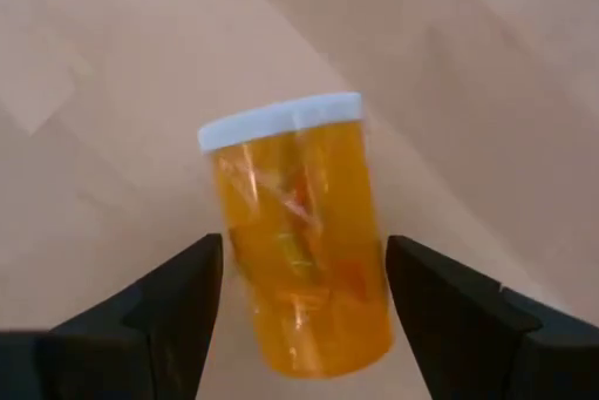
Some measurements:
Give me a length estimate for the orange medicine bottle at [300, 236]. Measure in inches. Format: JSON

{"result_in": 2.6}

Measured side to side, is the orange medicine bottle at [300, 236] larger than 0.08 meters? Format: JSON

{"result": false}

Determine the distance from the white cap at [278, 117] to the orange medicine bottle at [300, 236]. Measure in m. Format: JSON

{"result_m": 0.028}

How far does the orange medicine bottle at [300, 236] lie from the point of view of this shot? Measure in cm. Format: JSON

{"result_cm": 9.0}

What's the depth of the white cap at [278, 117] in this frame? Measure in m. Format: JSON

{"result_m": 0.089}

